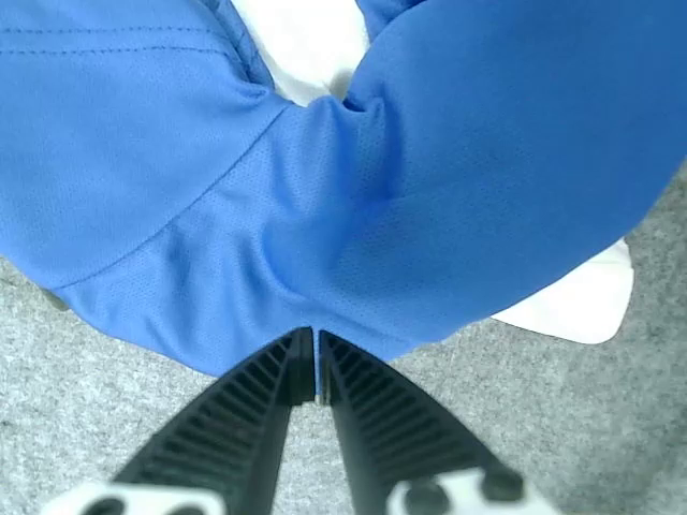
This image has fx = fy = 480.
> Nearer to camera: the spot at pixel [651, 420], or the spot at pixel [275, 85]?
spot at pixel [275, 85]
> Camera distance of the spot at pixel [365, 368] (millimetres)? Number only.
112
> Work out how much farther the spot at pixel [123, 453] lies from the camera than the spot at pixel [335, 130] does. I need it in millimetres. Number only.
113
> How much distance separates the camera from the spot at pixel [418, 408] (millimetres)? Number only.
97
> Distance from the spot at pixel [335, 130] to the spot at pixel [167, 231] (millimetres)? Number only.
68
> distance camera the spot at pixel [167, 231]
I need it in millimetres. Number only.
166
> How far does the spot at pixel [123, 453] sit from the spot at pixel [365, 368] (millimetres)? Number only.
201
